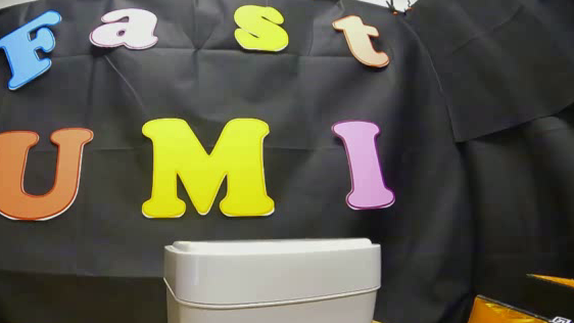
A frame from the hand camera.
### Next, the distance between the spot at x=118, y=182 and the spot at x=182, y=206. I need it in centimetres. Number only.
17.7

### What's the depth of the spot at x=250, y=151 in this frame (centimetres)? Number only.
88.0

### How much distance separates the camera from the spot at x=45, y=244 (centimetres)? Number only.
59.1

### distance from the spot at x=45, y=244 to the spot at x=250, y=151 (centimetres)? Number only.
60.1

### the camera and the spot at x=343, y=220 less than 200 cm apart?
yes

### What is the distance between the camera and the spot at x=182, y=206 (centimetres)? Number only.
76.3

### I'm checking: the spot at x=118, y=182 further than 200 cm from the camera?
no

